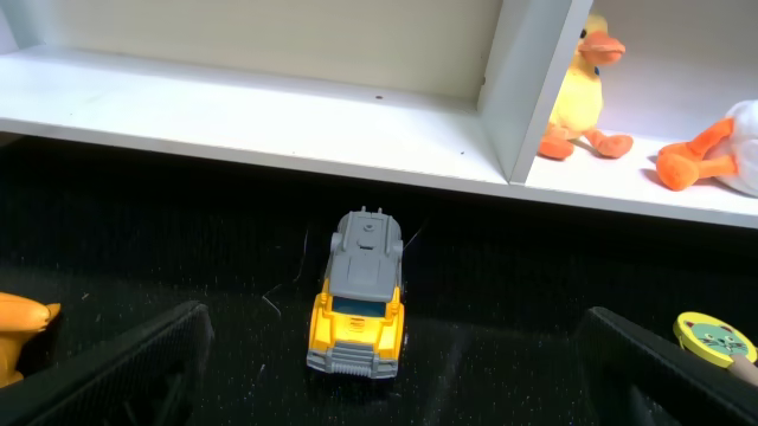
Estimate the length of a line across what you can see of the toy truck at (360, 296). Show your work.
Real size ≈ 10.8 cm
Endpoints: (350, 374), (372, 213)
Size in pixels = √((372 - 350)² + (374 - 213)²) = 162 px
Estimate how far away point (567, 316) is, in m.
0.317
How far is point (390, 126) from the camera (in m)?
0.364
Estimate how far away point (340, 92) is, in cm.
42.4
